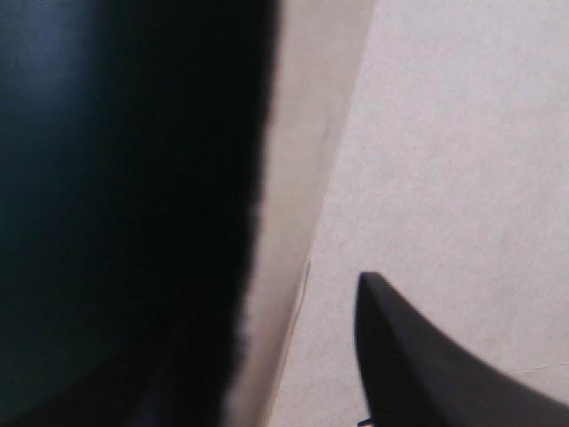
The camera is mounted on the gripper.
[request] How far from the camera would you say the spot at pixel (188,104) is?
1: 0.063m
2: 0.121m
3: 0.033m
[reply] 2
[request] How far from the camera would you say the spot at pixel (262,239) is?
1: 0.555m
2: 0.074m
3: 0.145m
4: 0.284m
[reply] 3
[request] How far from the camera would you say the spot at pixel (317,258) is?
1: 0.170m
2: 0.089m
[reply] 1
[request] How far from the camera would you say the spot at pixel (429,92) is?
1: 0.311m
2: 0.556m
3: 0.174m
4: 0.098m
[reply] 3
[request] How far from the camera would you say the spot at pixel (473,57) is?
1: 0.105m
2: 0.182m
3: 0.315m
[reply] 2
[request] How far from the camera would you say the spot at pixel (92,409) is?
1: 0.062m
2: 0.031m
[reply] 1
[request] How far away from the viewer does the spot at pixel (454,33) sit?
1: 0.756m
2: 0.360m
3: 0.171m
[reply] 3
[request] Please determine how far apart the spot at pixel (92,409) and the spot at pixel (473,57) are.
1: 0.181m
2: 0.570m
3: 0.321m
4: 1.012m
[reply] 1
